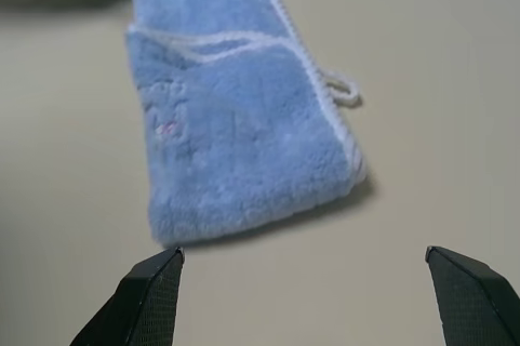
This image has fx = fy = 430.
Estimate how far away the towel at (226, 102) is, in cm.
28.1
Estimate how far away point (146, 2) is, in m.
0.322
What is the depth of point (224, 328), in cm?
23.7
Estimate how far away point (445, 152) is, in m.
0.252
